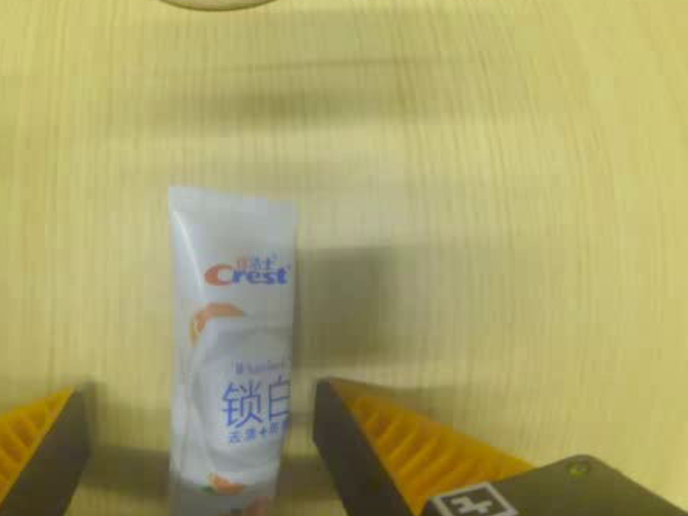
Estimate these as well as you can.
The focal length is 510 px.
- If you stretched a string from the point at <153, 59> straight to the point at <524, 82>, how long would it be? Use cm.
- 14.4 cm
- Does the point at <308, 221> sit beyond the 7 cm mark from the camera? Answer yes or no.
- Yes
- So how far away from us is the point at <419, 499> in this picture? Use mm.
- 94 mm
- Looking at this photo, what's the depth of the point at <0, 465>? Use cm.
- 8.7 cm
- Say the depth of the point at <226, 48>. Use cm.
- 16.3 cm
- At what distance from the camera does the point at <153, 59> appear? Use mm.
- 159 mm
